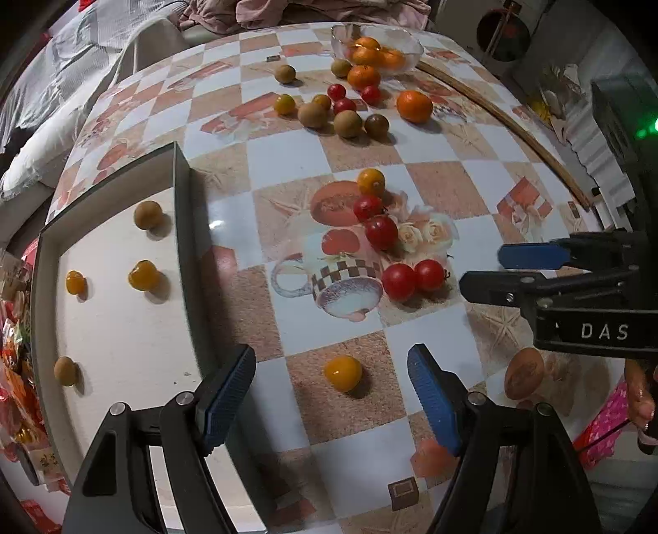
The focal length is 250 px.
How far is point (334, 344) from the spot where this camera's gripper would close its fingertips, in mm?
28

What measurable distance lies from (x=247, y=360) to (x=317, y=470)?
0.330ft

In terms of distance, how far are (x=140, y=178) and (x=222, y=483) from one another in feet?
0.850

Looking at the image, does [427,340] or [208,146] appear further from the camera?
[208,146]

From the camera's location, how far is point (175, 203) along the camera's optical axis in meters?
0.141

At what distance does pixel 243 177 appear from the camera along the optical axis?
0.190 meters

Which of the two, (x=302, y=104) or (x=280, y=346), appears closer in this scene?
(x=280, y=346)

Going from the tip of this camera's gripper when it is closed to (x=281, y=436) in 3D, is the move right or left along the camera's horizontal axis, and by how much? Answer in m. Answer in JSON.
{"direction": "left", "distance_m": 0.032}

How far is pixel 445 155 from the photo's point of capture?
0.687 ft

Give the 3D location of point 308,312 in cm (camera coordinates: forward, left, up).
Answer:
(16.3, 1.5, -2.1)

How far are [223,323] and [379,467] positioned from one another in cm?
14.5

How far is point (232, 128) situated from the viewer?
207 mm

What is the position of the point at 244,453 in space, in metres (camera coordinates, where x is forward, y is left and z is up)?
(0.124, 0.054, -0.107)

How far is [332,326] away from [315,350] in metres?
0.019

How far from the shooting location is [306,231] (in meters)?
0.178

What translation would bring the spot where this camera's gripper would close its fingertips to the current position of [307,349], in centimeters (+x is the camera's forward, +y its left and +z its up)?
(2.6, 1.5, -0.9)

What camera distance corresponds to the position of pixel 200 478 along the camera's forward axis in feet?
0.135

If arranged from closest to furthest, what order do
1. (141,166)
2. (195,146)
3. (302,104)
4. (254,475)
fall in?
(254,475)
(141,166)
(195,146)
(302,104)

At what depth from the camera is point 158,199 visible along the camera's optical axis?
17.9 cm

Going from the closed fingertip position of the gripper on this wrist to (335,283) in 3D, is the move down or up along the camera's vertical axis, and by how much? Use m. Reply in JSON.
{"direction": "up", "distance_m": 0.033}

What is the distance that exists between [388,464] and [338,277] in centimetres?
13.5

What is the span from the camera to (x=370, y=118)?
194mm

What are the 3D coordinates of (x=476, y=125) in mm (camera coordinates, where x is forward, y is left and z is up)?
(232, -179, 192)

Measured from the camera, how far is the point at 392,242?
0.539ft

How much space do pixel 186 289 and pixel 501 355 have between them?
0.225 m

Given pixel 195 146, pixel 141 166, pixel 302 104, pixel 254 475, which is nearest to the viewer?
pixel 254 475

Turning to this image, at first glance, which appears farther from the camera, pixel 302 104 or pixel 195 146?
pixel 302 104
